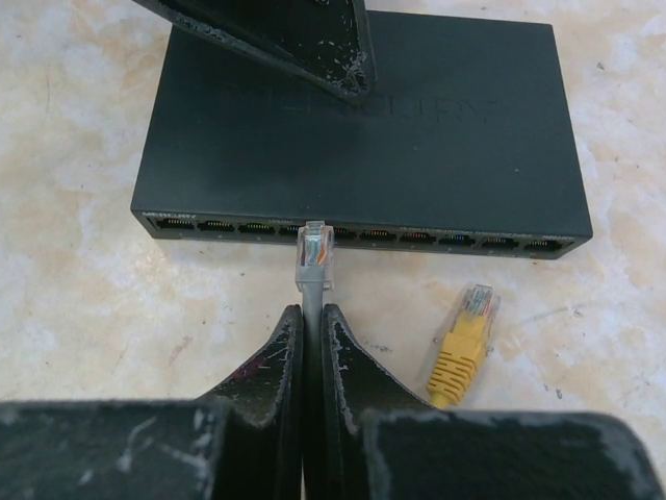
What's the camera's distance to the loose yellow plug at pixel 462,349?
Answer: 0.150 metres
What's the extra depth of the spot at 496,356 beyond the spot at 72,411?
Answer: 0.130 metres
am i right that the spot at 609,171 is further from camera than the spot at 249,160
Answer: Yes
